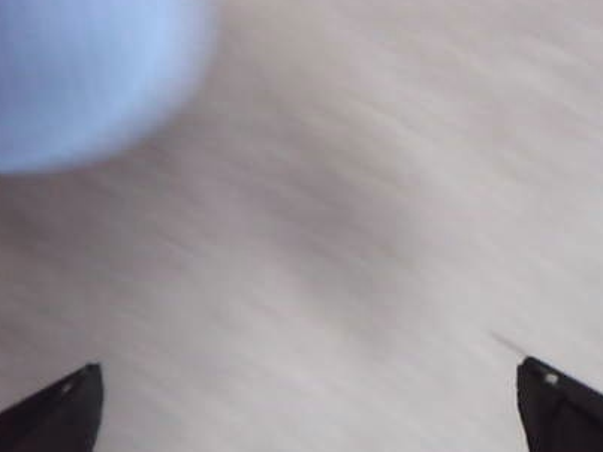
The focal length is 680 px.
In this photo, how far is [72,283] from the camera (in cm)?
18.9

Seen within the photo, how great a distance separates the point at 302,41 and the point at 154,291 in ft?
0.300

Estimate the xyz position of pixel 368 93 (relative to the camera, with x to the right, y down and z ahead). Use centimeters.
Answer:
(2.2, -4.3, 22.1)

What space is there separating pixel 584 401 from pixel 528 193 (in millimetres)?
132

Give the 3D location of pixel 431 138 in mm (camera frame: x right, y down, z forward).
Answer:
(43, -29, 224)

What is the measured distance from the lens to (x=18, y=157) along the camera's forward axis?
0.145 meters

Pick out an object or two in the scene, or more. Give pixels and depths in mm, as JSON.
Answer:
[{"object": "cup", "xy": [3, 20], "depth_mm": 100}]

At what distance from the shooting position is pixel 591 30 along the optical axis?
0.246 metres

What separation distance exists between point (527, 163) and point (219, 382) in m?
0.126

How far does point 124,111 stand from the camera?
0.472 ft

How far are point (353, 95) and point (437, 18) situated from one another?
0.138 feet

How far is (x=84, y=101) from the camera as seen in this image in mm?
131

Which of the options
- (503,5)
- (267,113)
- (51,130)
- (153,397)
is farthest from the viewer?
(503,5)

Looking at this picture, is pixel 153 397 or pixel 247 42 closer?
pixel 153 397

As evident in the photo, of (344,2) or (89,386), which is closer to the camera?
(89,386)

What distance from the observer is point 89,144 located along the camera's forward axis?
0.150m

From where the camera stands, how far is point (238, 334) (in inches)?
7.80

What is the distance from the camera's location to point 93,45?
0.116 meters
